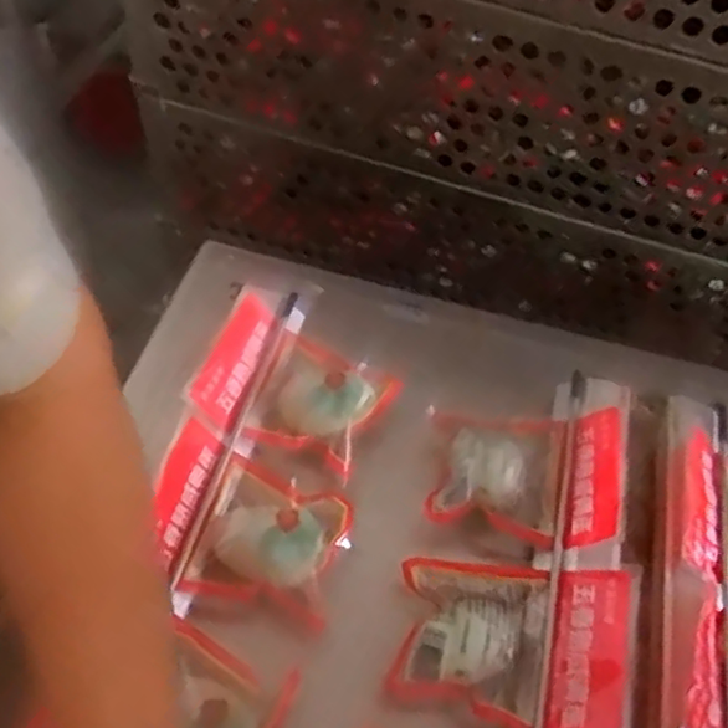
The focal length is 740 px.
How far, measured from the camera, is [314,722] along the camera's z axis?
1.360 ft

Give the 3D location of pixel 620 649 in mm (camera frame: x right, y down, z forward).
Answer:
(135, 150, 385)

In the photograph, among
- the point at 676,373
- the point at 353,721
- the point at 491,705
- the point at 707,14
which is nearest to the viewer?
the point at 491,705

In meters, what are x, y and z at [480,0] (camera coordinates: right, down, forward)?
(0.082, -0.255, 0.522)

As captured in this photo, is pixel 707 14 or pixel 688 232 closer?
pixel 707 14

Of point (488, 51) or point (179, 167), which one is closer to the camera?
point (488, 51)

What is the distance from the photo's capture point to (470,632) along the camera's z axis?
0.375 m

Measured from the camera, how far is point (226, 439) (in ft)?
1.459

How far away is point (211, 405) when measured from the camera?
444 millimetres

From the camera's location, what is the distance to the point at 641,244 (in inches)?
25.27

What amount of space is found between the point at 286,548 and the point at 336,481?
64 millimetres

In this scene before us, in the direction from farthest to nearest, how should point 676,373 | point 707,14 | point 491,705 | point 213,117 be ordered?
1. point 213,117
2. point 676,373
3. point 707,14
4. point 491,705

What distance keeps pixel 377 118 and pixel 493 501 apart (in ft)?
1.182

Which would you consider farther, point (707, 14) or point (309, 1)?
point (309, 1)

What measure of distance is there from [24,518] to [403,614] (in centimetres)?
23.8

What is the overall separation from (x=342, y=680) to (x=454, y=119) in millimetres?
431

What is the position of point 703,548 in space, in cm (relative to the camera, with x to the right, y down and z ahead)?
(19.1, 10.4, 41.3)

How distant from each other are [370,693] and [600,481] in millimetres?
181

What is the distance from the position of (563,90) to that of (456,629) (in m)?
0.400

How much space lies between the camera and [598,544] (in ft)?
1.329

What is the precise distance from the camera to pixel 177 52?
2.075 ft

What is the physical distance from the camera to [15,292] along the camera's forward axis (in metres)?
0.238

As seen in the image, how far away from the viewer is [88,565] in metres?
0.272
